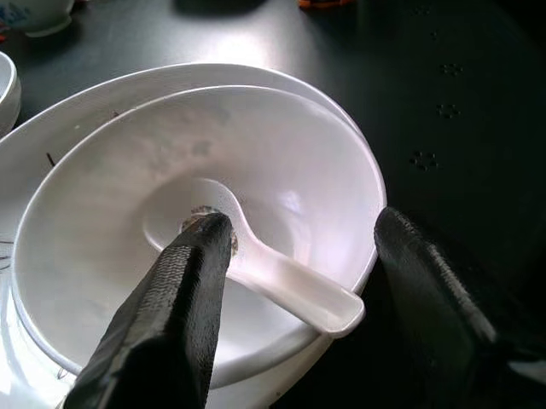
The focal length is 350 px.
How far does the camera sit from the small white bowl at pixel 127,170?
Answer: around 16.9 cm
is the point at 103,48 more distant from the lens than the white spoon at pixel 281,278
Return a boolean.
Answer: true
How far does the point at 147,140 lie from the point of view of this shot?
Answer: around 17.1 cm
